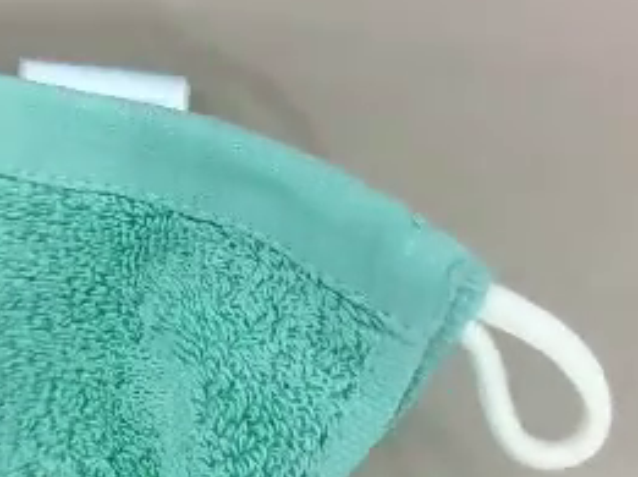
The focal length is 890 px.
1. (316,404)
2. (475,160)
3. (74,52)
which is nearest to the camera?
(316,404)

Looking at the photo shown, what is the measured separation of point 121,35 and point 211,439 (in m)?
0.07

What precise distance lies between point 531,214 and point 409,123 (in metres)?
0.03

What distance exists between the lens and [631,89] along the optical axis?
17.7 cm

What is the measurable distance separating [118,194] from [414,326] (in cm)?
4.8

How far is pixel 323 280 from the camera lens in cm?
12.4

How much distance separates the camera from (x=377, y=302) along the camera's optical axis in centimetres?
12.3

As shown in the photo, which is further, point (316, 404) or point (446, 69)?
point (446, 69)

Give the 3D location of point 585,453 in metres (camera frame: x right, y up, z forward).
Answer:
(0.061, -0.047, 0.190)

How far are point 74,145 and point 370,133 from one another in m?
0.06

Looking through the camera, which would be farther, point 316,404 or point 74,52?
point 74,52

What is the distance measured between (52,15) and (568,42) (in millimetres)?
99

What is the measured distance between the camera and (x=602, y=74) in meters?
0.17

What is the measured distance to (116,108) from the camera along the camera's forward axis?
0.13 m

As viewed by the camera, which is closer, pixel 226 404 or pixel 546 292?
pixel 226 404

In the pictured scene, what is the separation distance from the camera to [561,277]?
0.603 feet

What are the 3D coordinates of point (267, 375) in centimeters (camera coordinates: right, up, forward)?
(-0.7, -1.9, 12.5)

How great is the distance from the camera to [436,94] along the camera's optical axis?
16.8 cm

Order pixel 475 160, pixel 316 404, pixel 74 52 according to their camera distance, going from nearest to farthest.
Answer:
pixel 316 404
pixel 74 52
pixel 475 160

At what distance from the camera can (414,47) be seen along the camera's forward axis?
165mm

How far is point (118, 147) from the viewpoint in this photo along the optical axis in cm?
12.8

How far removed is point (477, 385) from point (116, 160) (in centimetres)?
9.5

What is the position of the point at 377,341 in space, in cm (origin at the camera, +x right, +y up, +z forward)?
(0.8, -1.4, 12.4)
